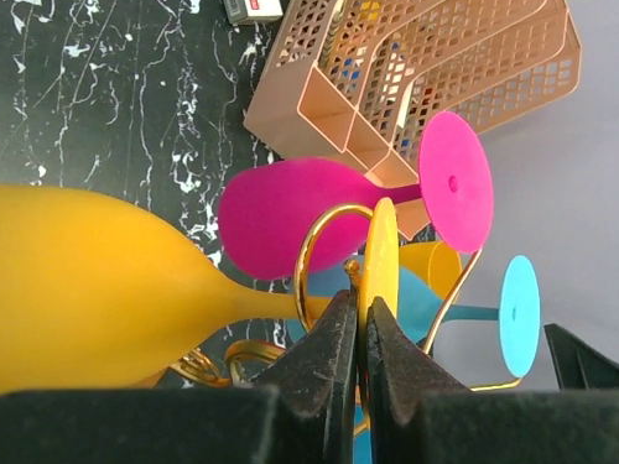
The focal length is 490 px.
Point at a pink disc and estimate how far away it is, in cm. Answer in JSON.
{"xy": [454, 172], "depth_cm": 25.7}
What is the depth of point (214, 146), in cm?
52.4
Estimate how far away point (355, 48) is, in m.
0.647
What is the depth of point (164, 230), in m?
0.169
